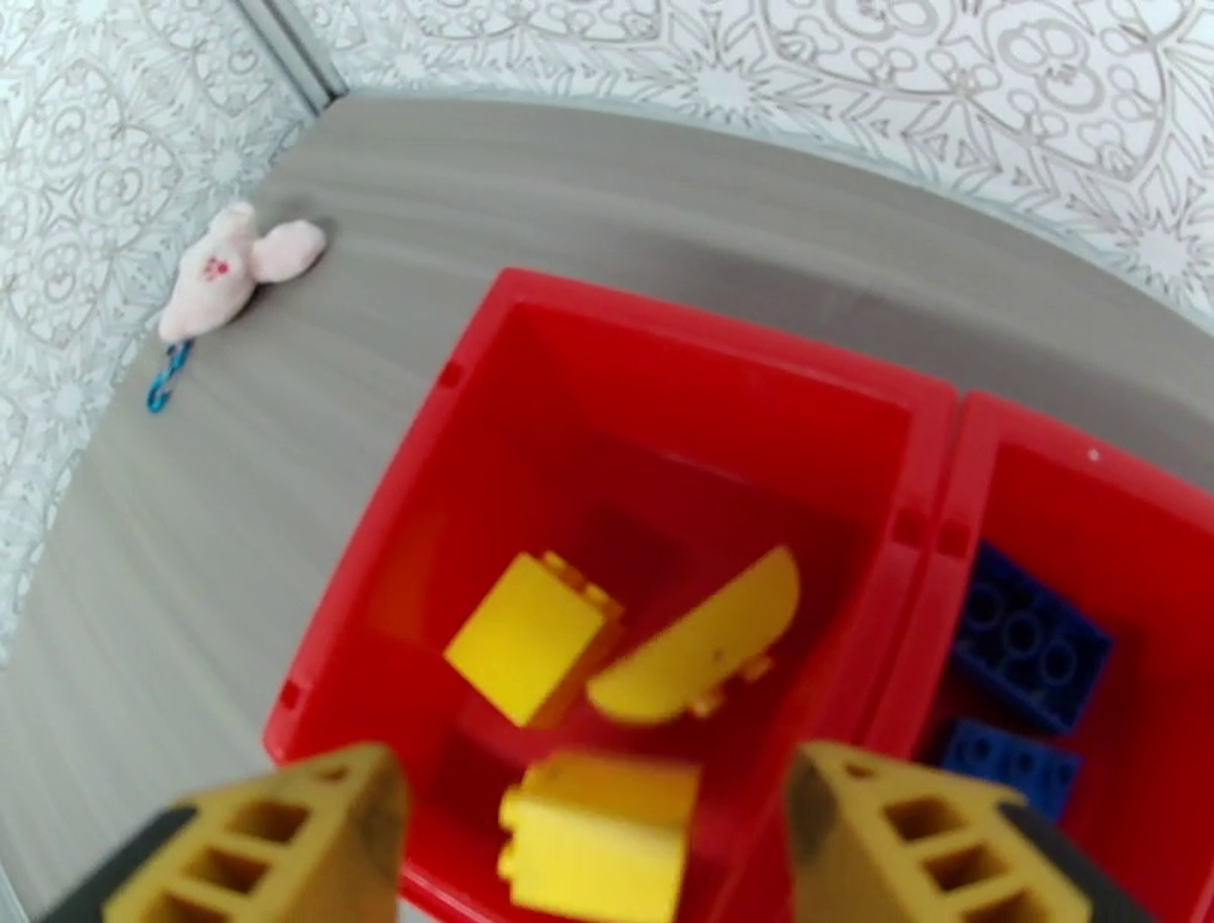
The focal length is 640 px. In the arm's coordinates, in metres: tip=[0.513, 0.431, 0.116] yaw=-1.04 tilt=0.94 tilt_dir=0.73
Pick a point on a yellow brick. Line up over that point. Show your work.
Yellow brick: at (609, 844)
Spot straight below the gripper: (680, 764)
Offset right in the image ≈ -0.011 m
Offset up in the image ≈ -0.018 m
Image right, in the arm's axes = (cos(yaw), sin(yaw)) = (cos(-1.04), sin(-1.04)) = (0.506, -0.862)
Image up, in the arm's axes = (-sin(yaw), cos(yaw)) = (0.862, 0.506)
Move = offset right × image right + offset up × image up = -0.011 × (0.506, -0.862) + (-0.018) × (0.862, 0.506) = (-0.021, 0.000) m
New position = tip + move = (0.513, 0.431) + (-0.021, 0.000) = (0.492, 0.431) m
Distance to move = √((-0.021)² + 0.000²) = 0.021 m
Lined up before moving (within 0.02 m)? 0.021 ≥ 0.02, so no
